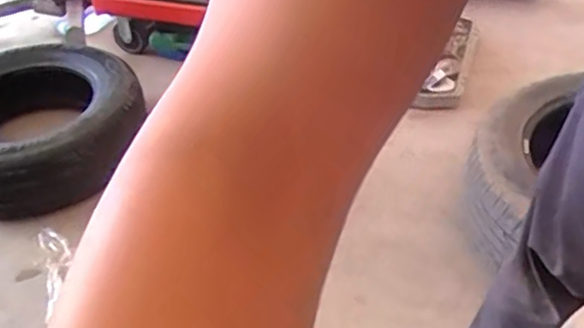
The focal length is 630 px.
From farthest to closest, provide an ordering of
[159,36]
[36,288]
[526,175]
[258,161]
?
[159,36] > [36,288] > [526,175] > [258,161]

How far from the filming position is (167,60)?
76.76 inches

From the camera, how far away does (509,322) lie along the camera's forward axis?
903 millimetres

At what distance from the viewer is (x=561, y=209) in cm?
75.3

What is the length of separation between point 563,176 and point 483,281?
1.891 ft

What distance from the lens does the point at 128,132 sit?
152.0 centimetres

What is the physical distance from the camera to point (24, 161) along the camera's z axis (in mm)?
1376

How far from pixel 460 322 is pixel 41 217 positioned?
95.0cm

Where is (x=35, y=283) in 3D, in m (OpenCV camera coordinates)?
(-0.552, 0.258, 1.325)

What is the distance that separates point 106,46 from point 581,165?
1.641 metres

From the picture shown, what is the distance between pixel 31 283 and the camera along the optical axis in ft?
4.342

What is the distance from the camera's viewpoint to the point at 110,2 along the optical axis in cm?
191.5

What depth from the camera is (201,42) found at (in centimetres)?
24.6

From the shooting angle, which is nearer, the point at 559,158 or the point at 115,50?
the point at 559,158

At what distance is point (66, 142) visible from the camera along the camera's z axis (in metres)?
1.395

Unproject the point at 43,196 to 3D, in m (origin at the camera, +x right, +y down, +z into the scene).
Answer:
(-0.573, 0.075, 1.418)

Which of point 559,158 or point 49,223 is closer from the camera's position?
point 559,158

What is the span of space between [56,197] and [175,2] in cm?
79.7

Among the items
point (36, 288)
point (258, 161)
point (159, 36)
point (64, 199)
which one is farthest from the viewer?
point (159, 36)

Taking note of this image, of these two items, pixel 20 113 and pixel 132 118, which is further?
pixel 20 113

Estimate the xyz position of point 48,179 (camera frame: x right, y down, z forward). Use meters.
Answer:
(-0.552, 0.035, 1.397)

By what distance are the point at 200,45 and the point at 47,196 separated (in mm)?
1298

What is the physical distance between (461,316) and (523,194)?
0.271 metres
